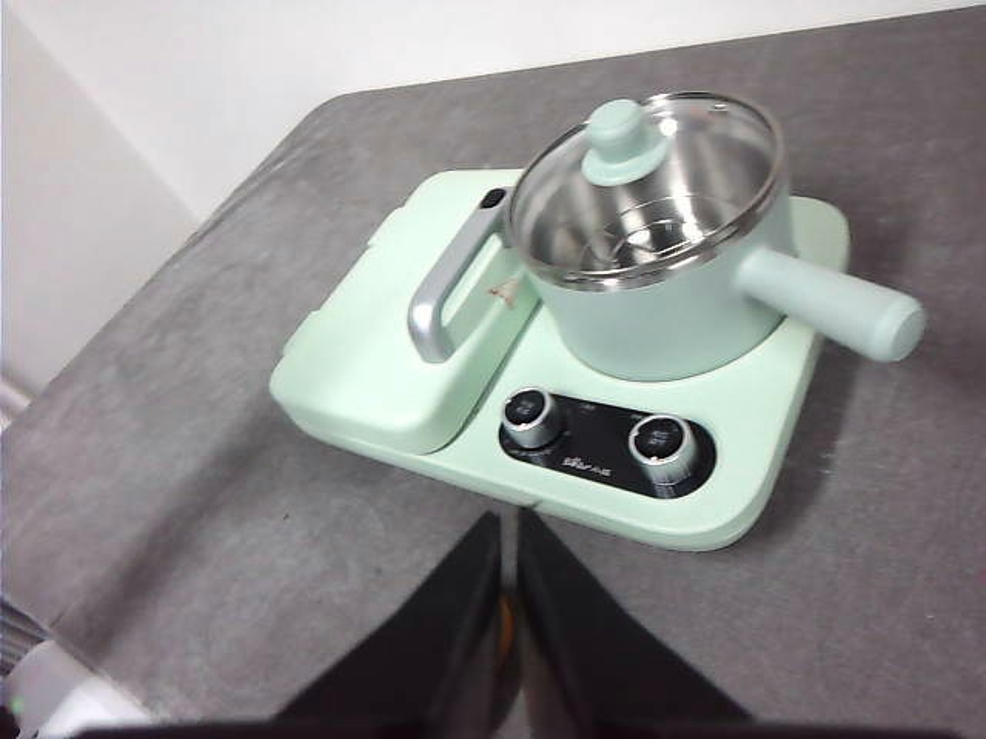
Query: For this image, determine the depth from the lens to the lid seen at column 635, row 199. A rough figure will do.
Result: approx. 38 cm
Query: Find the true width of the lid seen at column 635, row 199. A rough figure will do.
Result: approx. 10 cm
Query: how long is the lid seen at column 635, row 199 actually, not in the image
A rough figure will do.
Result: approx. 15 cm
